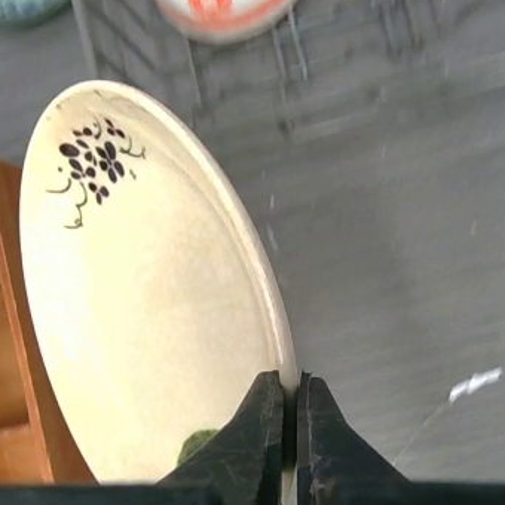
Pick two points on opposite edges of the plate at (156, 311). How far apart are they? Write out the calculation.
Real size ≈ 11.1 cm
Opposite edges: (72, 88), (200, 430)
Size in pixels = √((200 - 72)² + (430 - 88)²) = 365 px
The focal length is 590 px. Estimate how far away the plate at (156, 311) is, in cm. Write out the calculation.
Distance from the camera = focal length × real size / size in pixels = 590 × 11.1 / 365 = 17.9 cm
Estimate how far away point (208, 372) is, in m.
0.184
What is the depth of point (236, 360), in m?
0.172
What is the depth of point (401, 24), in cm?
35.6
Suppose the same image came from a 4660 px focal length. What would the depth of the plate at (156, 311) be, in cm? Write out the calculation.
Distance from the camera = focal length × real size / size in pixels = 4660 × 11.1 / 365 = 141.7 cm
